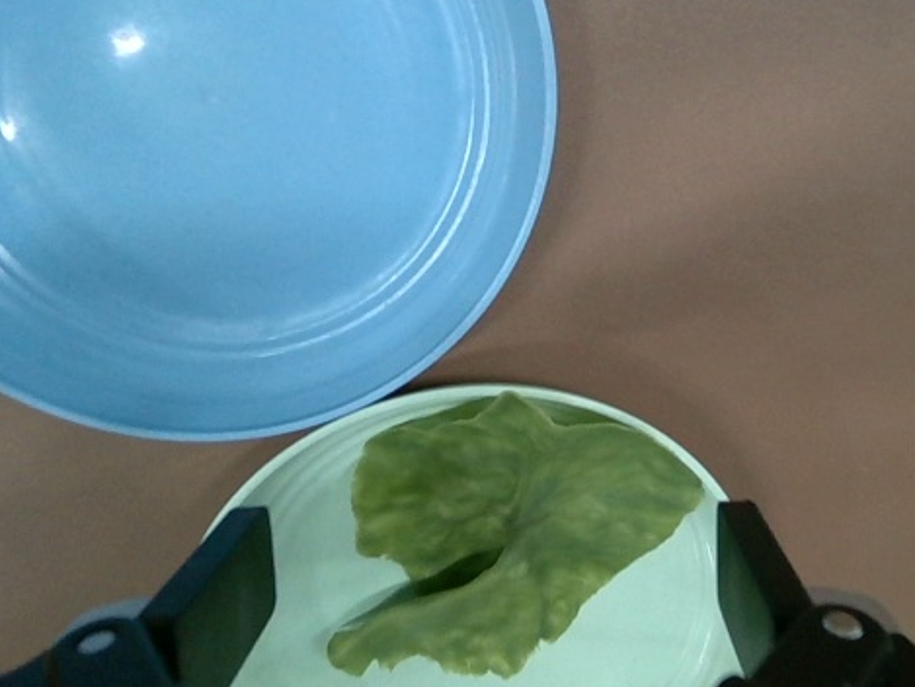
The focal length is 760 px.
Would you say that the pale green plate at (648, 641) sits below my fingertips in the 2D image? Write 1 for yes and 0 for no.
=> 1.
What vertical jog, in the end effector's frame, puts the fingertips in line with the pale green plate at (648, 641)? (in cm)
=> 10.3 cm down.
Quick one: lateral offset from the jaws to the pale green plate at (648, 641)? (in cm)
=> 5.0 cm to the right.
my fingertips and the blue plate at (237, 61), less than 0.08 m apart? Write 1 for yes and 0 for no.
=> 0
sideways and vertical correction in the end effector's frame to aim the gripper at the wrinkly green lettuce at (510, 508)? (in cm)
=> 0.1 cm to the left and 4.4 cm down.
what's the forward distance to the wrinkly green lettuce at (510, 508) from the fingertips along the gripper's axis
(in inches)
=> 3.6 in.
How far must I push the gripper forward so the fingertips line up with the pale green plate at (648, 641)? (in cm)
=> 10.4 cm.
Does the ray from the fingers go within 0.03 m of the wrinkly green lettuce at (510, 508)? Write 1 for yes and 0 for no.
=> 0
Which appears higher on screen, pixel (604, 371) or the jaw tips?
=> Pixel (604, 371).
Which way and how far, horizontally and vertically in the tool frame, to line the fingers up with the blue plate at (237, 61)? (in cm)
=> 7.9 cm to the left and 10.4 cm up.
